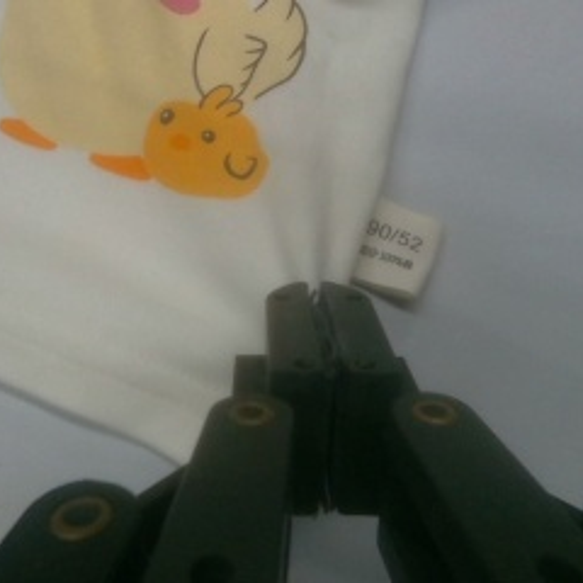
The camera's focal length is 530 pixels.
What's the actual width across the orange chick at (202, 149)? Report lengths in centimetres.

3.1 centimetres

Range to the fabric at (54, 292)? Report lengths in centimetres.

Its depth is about 12.7 centimetres.

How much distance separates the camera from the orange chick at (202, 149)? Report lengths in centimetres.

Close to 14.2 centimetres.

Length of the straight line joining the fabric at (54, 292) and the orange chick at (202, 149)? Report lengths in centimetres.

Around 5.4 centimetres, point to point.

